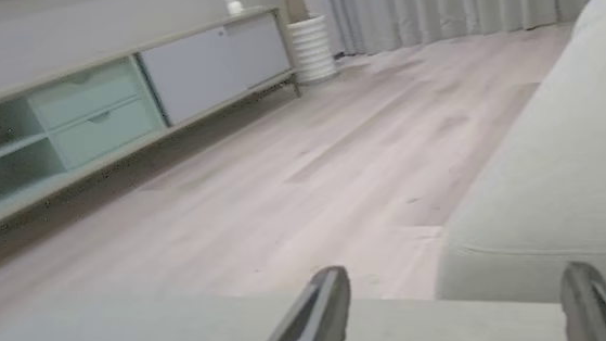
(1) From this vantage point, how far off is the TV cabinet seen at (37, 121), in feet? Tell me briefly.
Solution: Estimated at 7.1 feet.
(2) Is it the spot at (276, 130) or the spot at (43, 281) that's farther from the camera? Answer in a sentence.
Solution: The spot at (276, 130) is more distant.
(3) What's the spatial distance between the spot at (176, 62) and the TV cabinet seen at (37, 121), in feet? Tell me briefly.
Solution: About 2.1 feet.
(4) In this picture, how far from the camera is the spot at (204, 126), in feet? Tell me briefly.
Solution: Approximately 10.7 feet.
(5) Which is closest to the camera between the spot at (262, 213) and the spot at (176, 62)? Tell me briefly.
Solution: Closer: the spot at (262, 213)
